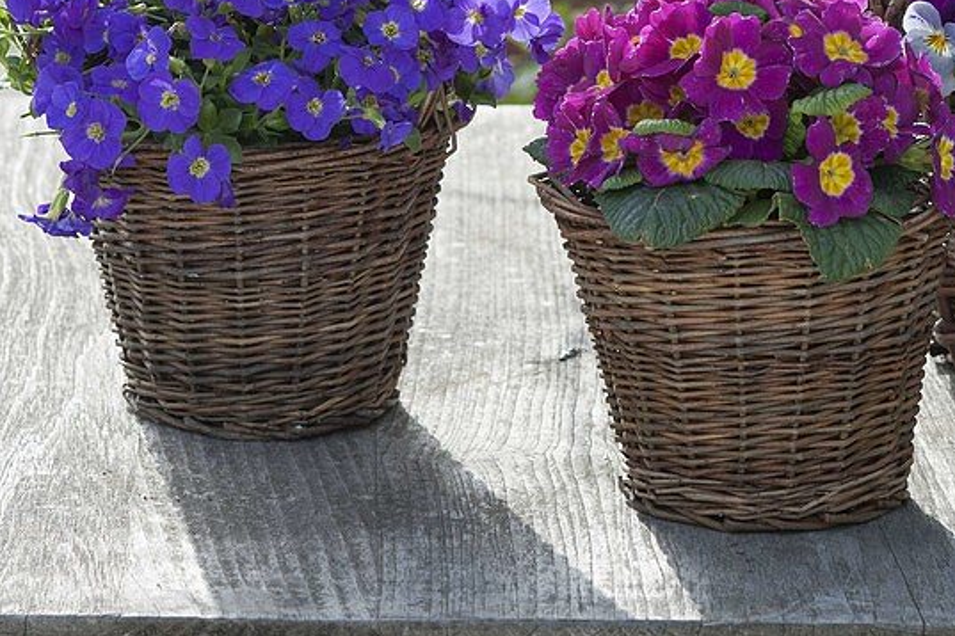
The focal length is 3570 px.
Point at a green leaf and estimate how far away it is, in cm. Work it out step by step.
Pixel: (667, 210)
Edges: (603, 217), (744, 203)
Size in the image = √((744 - 603)² + (217 - 203)²) = 142 px
Physical size ≈ 4.7 cm
Distance = focal length × physical size / size in the image = 3570 × 4.7 / 142 = 118.2 cm
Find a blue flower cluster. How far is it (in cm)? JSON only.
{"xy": [232, 15], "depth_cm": 125.9}
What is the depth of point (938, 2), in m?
1.277
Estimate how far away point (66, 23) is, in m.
1.244
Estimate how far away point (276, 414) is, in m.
1.306
